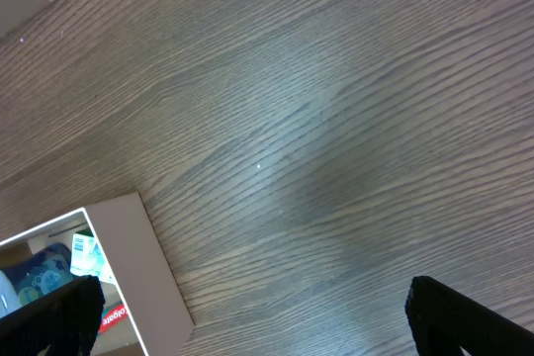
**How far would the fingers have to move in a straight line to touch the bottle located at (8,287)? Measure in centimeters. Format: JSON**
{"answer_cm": 35}

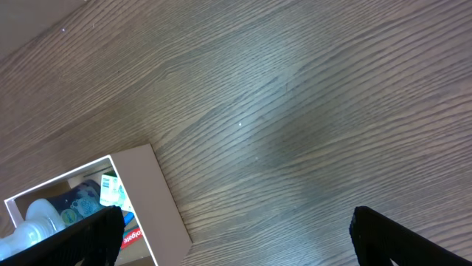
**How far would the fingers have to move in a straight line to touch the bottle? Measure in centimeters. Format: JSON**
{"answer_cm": 36}

